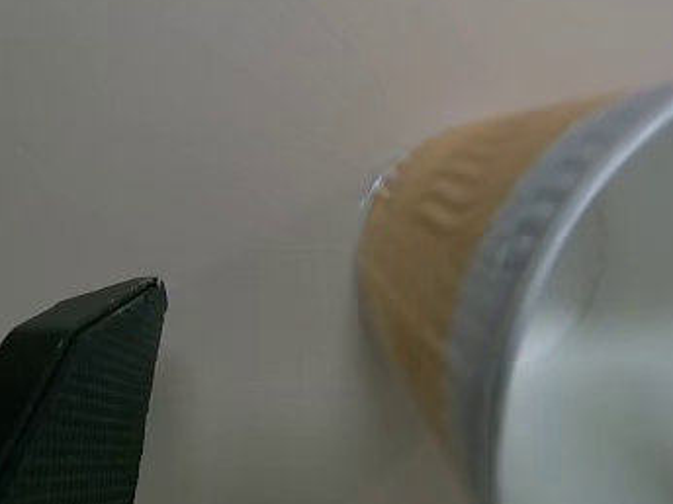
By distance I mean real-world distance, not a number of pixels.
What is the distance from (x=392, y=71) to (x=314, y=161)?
0.023 metres

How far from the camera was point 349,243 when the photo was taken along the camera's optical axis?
0.494 feet

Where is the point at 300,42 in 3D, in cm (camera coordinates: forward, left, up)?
(14.2, 0.7, 3.9)

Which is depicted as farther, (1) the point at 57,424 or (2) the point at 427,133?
(2) the point at 427,133

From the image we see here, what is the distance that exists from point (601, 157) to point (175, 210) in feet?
0.257

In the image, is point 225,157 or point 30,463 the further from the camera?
point 225,157

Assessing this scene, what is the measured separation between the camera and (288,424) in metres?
0.150

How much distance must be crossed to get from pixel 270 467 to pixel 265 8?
8.6cm

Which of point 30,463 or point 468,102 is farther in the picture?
point 468,102

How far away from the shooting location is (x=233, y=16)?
0.455 ft

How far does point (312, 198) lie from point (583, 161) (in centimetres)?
6.5

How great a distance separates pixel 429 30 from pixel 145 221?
65 millimetres

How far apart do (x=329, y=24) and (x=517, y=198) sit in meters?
0.067

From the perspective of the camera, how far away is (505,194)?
0.095 m

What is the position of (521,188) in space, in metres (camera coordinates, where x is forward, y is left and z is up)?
(0.093, -0.022, 0.008)

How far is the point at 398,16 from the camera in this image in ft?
0.479

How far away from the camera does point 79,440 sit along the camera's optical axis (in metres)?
0.075

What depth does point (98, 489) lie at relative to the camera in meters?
0.080

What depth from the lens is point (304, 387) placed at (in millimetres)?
151

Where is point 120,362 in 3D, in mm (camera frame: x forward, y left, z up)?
(88, 24, -12)

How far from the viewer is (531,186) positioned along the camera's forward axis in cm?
9.2
